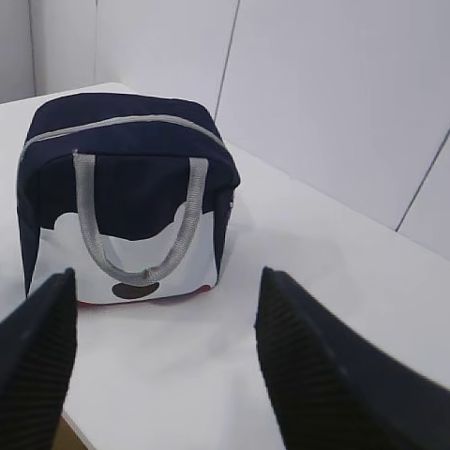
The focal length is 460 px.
Prompt: Straight-line distance, gripper fingertips to the bag near x=128, y=178, in mm?
Response: roughly 326 millimeters

